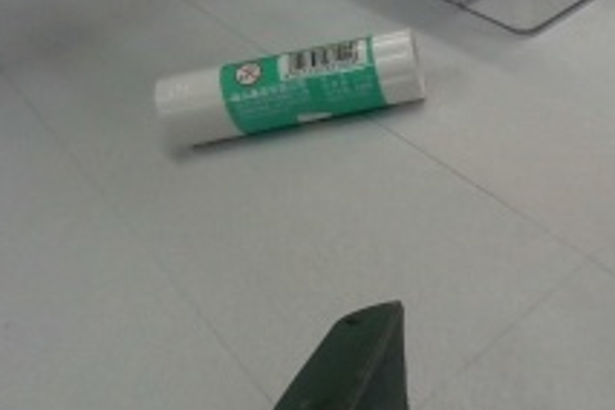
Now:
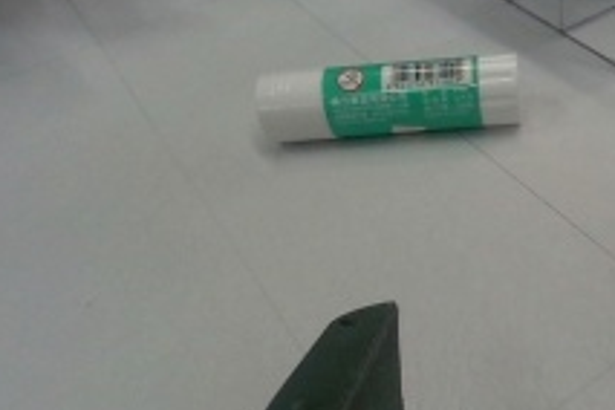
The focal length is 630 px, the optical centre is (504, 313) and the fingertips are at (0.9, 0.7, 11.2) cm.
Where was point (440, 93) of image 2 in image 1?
[338, 77]
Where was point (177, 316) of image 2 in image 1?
[98, 325]
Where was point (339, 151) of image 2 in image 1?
[247, 146]
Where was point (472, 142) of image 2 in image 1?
[377, 122]
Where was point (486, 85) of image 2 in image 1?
[382, 63]
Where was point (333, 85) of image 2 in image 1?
[232, 81]
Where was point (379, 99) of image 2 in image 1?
[279, 90]
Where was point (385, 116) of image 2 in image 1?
[288, 106]
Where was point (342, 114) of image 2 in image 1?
[244, 109]
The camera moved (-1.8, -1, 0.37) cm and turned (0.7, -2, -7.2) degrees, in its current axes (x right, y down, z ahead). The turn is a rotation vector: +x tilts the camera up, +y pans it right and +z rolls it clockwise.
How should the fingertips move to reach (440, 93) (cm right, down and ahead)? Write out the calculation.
Match in image 1: (338, 77)
Lens distortion: small
Without the rotation = (338, 77) rotated by (-0.7, 2, 7.2) degrees = (392, 70)
Parallax in x = 392 − 440 = -48 px
Pixels from centre = 392 − 504 = -112 px
Depth = (focal length × move right − pixels from centre × move ahead) / parallax = (630 × (-1.8) − (-112) × 0.37) / (-48) = (-1134 − (-41.44)) / (-48) = -1092.56 / (-48) = 22.8 cm
Right of the camera = (x − centre x) × depth / focal length = (440 − 504) × 22.8 / 630 = -2.3 cm
Down from the camera = (y − centre y) × depth / focal length = (93 − 313) × 22.8 / 630 = -8.0 cm
From the fingertips = (right, down, depth) − fingertips = (-2.3, -8.0, 22.8) − (0.9, 0.7, 11.2) = (-3.2, -8.7, 11.6) cm
Between the fingers? no
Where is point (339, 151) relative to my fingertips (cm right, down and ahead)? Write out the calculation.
Match in image 1: (247, 146)
Lens distortion: small
Without the rotation = (247, 146) rotated by (-0.7, 2, 7.2) degrees = (295, 127)
Parallax in x = 295 − 339 = -44 px
Pixels from centre = 295 − 504 = -209 px
Depth = (focal length × move right − pixels from centre × move ahead) / parallax = (630 × (-1.8) − (-209) × 0.37) / (-44) = (-1134 − (-77.33)) / (-44) = -1056.67 / (-44) = 24.0 cm
Right of the camera = (x − centre x) × depth / focal length = (339 − 504) × 24.0 / 630 = -6.3 cm
Down from the camera = (y − centre y) × depth / focal length = (151 − 313) × 24.0 / 630 = -6.2 cm
From the fingertips = (right, down, depth) − fingertips = (-6.3, -6.2, 24.0) − (0.9, 0.7, 11.2) = (-7.2, -6.9, 12.8) cm
Between the fingers? no
